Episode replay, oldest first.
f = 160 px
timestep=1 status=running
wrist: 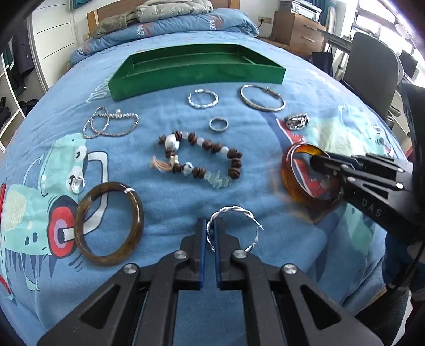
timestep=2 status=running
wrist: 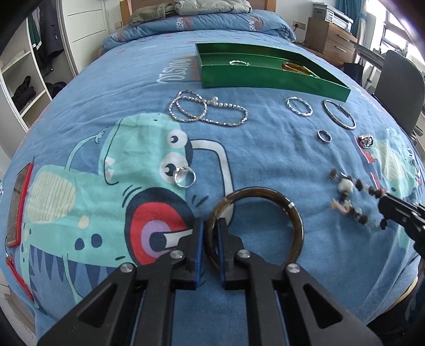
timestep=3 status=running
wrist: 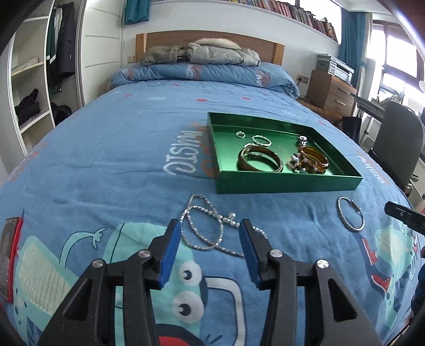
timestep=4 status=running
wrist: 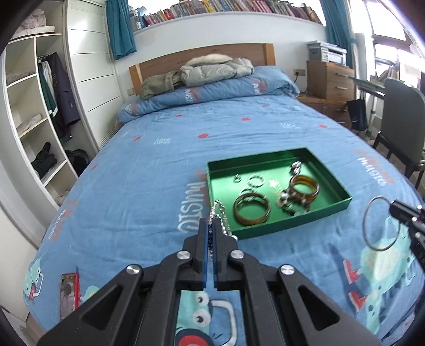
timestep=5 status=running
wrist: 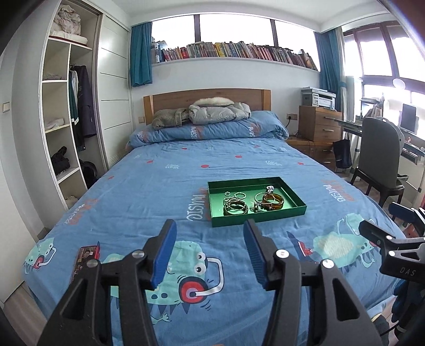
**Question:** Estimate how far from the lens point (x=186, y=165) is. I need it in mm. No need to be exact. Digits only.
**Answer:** 880

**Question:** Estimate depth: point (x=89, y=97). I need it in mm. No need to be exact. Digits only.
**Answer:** 1023

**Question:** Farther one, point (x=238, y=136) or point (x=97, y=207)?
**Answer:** point (x=238, y=136)

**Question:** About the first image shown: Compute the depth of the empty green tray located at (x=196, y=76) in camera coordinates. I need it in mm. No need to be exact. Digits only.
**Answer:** 212

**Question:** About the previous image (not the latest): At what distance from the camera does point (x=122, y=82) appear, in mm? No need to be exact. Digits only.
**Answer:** 1453

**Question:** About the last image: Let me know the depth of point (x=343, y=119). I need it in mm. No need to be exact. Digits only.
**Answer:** 1512

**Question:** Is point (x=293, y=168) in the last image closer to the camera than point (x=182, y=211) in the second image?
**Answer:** no

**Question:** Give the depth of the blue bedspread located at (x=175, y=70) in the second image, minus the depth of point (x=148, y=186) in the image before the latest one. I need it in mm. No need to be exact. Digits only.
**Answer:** -180

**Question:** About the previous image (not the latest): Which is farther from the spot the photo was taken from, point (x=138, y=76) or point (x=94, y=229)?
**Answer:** point (x=138, y=76)

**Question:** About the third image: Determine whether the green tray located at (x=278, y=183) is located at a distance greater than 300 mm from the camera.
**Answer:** no

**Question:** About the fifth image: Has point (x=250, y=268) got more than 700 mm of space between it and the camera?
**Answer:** no

